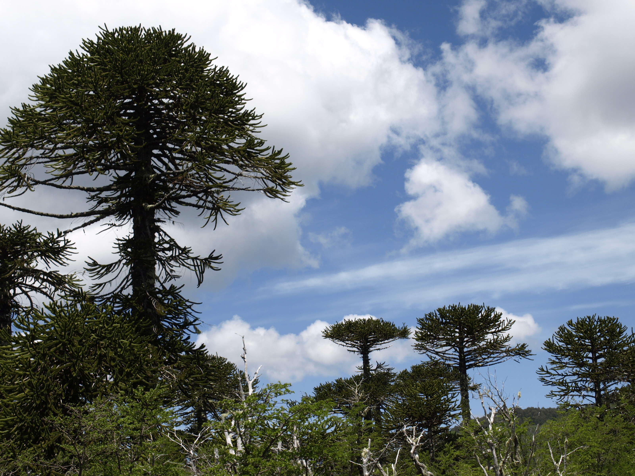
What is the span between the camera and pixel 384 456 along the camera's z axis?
2623 cm

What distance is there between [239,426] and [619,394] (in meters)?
22.7

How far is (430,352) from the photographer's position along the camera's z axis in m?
28.4

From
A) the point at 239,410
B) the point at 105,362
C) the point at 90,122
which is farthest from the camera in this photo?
the point at 90,122

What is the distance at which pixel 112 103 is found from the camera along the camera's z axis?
1397cm

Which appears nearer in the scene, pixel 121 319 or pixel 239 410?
pixel 239 410

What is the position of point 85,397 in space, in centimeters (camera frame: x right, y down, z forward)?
(-556, 381, 1159)

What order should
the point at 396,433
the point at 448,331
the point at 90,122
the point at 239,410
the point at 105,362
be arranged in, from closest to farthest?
the point at 239,410 < the point at 105,362 < the point at 90,122 < the point at 396,433 < the point at 448,331

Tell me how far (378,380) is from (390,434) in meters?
7.14

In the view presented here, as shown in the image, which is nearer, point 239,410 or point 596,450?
point 239,410

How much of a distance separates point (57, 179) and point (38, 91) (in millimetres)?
3615

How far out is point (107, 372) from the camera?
38.5 feet

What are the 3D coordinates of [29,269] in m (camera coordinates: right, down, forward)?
(-9.38, 1.04, 15.79)

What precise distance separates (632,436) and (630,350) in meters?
4.58

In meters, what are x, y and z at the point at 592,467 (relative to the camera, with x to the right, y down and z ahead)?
(11.90, 9.95, 20.98)

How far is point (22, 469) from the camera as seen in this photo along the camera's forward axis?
10469 millimetres

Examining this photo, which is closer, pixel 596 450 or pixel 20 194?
pixel 20 194

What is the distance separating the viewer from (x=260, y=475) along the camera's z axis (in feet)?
30.3

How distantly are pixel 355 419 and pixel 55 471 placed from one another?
1282 cm

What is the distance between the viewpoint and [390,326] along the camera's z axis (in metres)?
32.5

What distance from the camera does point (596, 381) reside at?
24719mm

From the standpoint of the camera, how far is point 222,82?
670 inches

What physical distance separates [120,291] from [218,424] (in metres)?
6.16
